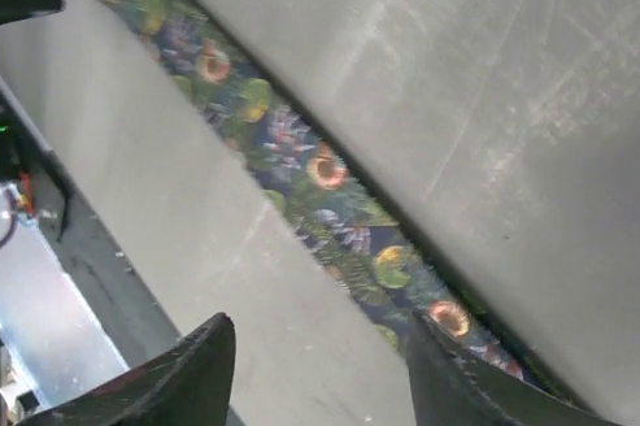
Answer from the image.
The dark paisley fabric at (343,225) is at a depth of 255 mm.
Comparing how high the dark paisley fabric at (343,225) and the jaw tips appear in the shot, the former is higher.
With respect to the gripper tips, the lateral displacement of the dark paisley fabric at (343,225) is 9 mm to the right.
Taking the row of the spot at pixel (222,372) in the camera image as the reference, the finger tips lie above it.
